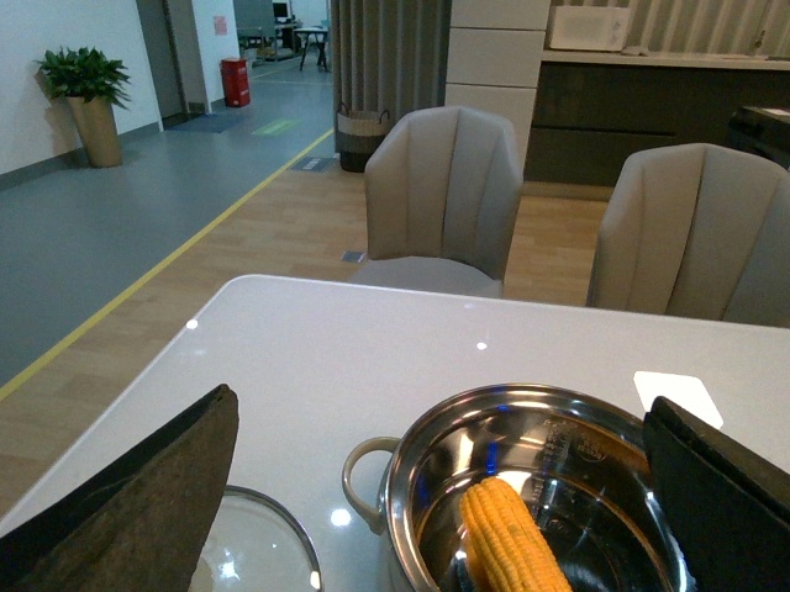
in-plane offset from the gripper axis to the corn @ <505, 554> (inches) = 2.6 to the right, 9.3 down
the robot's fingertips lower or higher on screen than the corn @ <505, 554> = higher
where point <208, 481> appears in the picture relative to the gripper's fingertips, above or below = below
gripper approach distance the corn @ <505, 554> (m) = 0.121
